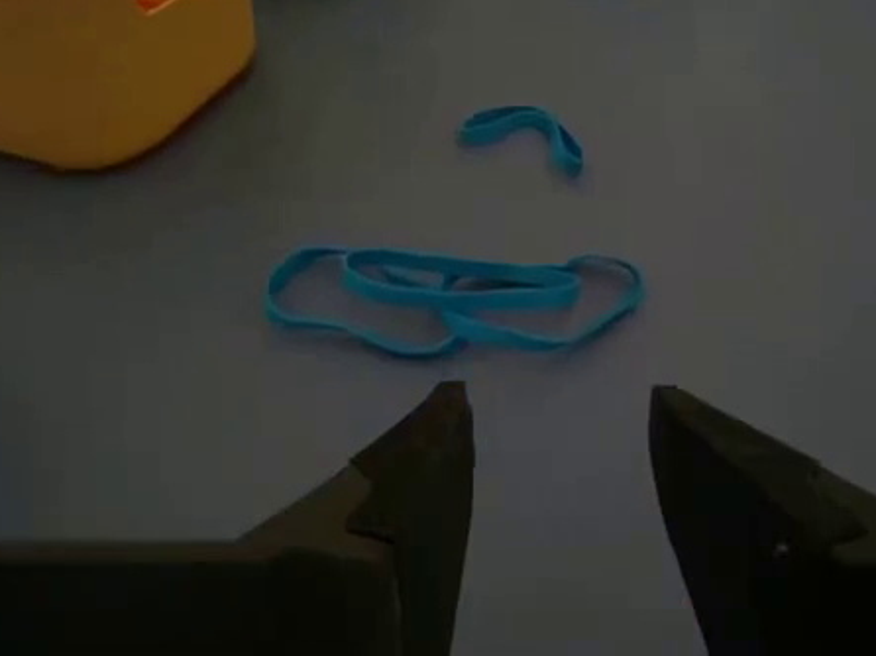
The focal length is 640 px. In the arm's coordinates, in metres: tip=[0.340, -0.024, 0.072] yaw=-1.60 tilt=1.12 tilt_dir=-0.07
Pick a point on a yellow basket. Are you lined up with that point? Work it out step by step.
Yellow basket: at (57, 50)
Going straight down, the gripper lands at: (526, 582)
Gap right in the picture ≈ -0.161 m
Gap up in the picture ≈ 0.148 m
Picture right, in the arm's axes = (cos(yaw), sin(yaw)) = (cos(-1.60), sin(-1.60)) = (-0.029, -1.000)
Picture up, in the arm's axes = (-sin(yaw), cos(yaw)) = (1.000, -0.029)
Move = gap right × picture right + gap up × picture up = -0.161 × (-0.029, -1.000) + 0.148 × (1.000, -0.029) = (0.153, 0.157) m
Target = tip + move = (0.340, -0.024) + (0.153, 0.157) = (0.493, 0.133) m
Distance to move = √(0.153² + 0.157²) = 0.219 m
Lined up (within 0.02 m)? 0.219 ≥ 0.02, so no
